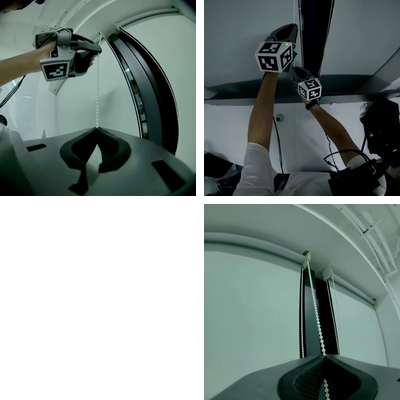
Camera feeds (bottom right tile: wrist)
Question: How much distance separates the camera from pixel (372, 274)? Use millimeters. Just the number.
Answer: 430

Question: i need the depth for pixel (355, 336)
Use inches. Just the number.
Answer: 13.3

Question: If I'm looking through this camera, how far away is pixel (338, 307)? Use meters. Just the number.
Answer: 0.377

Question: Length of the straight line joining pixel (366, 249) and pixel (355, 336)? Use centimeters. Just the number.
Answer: 164.9

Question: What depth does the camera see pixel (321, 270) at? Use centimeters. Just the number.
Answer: 46.6

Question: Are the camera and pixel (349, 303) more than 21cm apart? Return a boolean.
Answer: True

